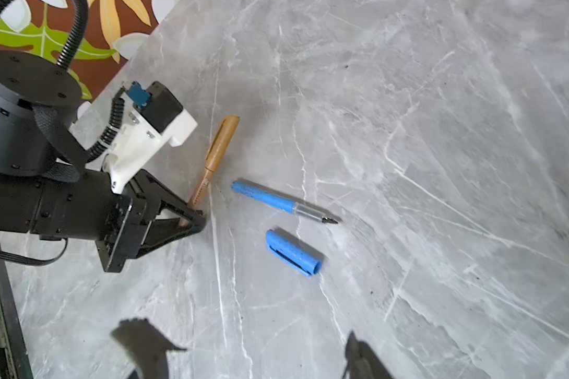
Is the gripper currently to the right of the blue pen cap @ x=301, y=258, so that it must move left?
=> No.
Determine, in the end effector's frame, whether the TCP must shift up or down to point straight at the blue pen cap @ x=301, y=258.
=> Down.
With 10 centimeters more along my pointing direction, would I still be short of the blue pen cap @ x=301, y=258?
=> Yes.
